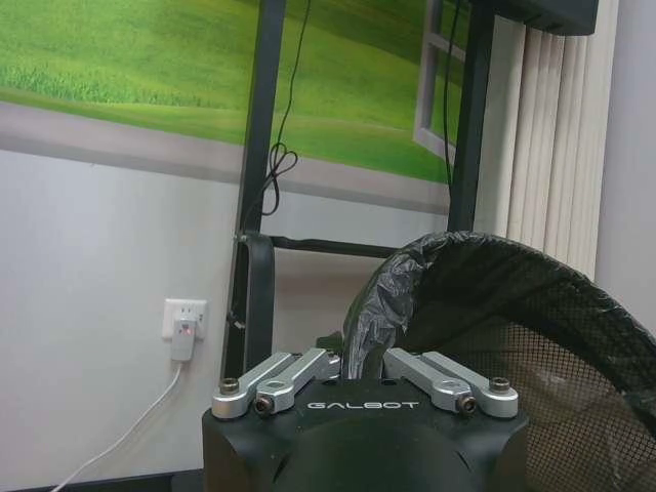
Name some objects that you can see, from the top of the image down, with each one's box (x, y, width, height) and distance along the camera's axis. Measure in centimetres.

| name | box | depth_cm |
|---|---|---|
| green landscape mural | [0, 0, 462, 182] | 82.6 |
| white vertical blind | [476, 0, 142, 277] | 103.4 |
| black metal stand | [221, 0, 273, 377] | 62.6 |
| white wall outlet | [162, 299, 46, 41] | 84.0 |
| white power adapter | [171, 315, 27, 47] | 82.6 |

